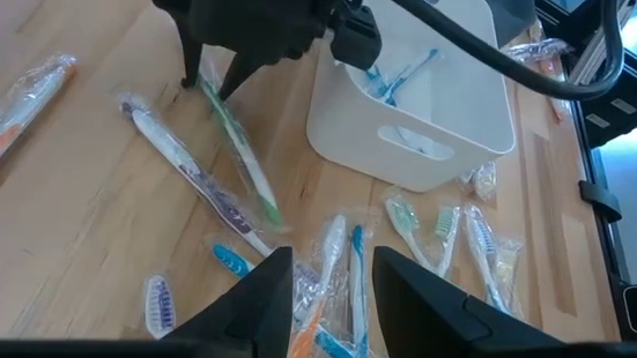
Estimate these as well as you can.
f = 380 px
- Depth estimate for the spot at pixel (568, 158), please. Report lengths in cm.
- 45.2 centimeters
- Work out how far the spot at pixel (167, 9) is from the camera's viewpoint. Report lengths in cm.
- 22.3 centimeters
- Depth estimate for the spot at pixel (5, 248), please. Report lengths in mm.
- 184 millimeters
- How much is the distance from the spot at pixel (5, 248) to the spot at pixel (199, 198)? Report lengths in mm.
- 104 millimeters
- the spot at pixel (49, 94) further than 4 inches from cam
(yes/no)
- Yes
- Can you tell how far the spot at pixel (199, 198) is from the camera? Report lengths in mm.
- 241 millimeters
